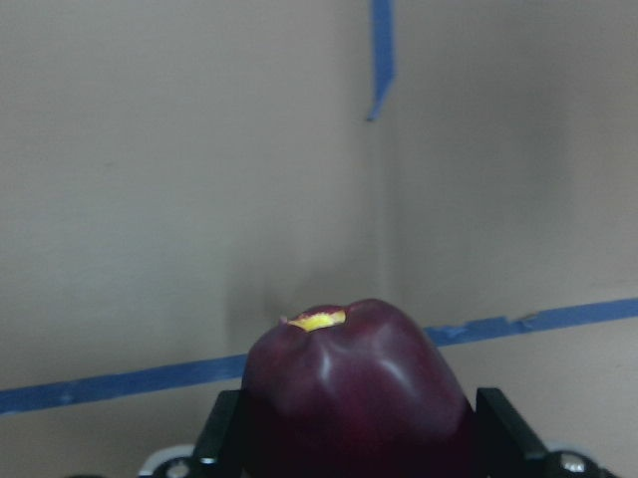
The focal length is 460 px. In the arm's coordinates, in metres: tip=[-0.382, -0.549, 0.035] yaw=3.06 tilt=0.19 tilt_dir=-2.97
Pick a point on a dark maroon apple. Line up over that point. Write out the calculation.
Dark maroon apple: pixel (353, 395)
Spot straight below the gripper: (357, 405)
Error right in the image: about -0.008 m
Error up in the image: about 0.014 m
Image right, in the arm's axes = (cos(yaw), sin(yaw)) = (cos(3.06), sin(3.06)) = (-0.997, 0.082)
Image up, in the arm's axes = (-sin(yaw), cos(yaw)) = (-0.082, -0.997)
Move = error right * image right + error up * image up = -0.008 * (-0.997, 0.082) + 0.014 * (-0.082, -0.997) = (0.007, -0.015) m
New position = tip + move = (-0.382, -0.549) + (0.007, -0.015) = (-0.375, -0.564) m
Distance to move = sqrt(0.007^2 + (-0.015)^2) = 0.017 m
Lined up before moving (within 0.02 m)? 0.017 < 0.02, so yes
